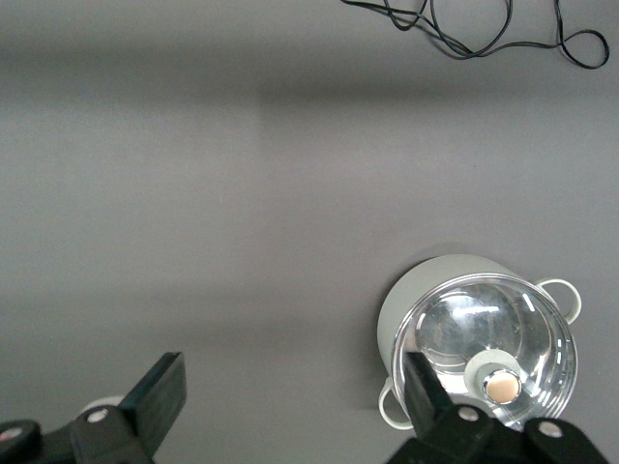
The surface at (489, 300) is 0.052 metres above the work surface.
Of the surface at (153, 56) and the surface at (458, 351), the surface at (458, 351) is higher.
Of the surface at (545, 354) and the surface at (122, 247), the surface at (122, 247) is lower.
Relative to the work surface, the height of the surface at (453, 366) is 0.050 metres.
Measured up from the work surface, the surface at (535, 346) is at 0.075 metres.
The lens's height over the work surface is 0.597 metres.
